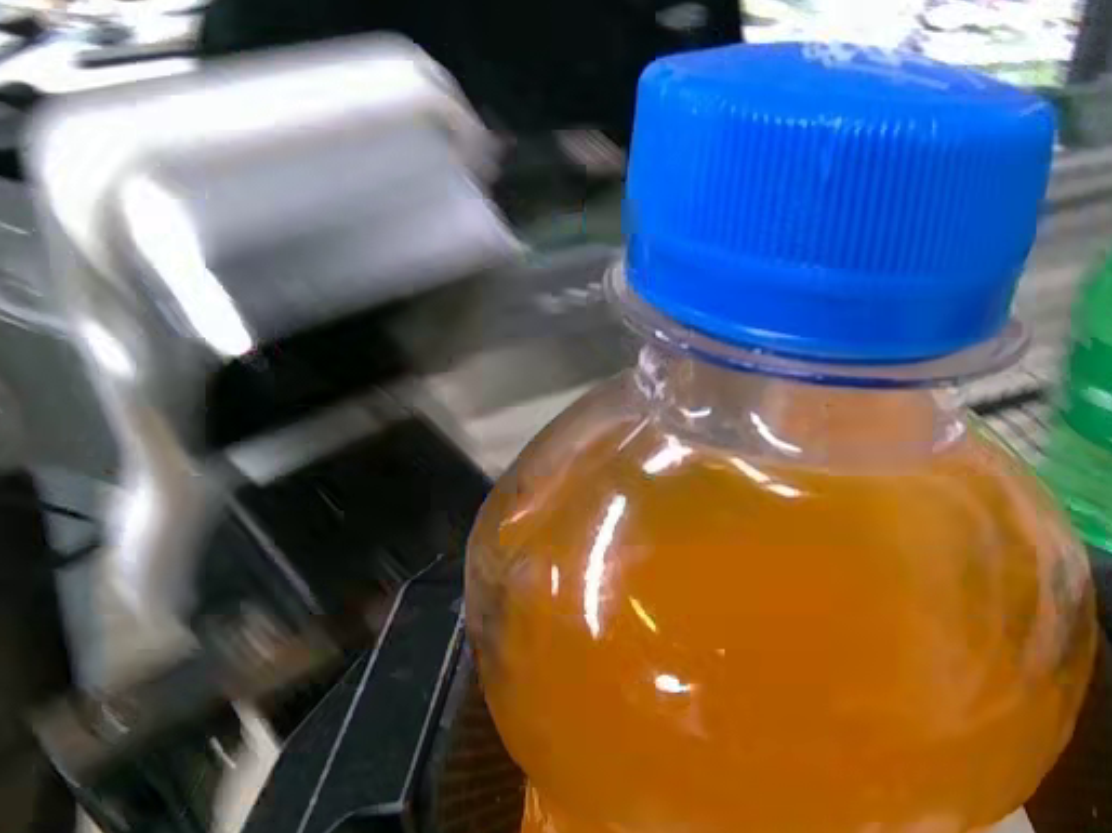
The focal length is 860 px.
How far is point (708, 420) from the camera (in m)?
0.06
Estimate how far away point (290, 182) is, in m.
0.09
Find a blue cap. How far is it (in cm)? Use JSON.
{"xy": [836, 197], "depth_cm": 5.3}
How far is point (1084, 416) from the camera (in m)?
0.26
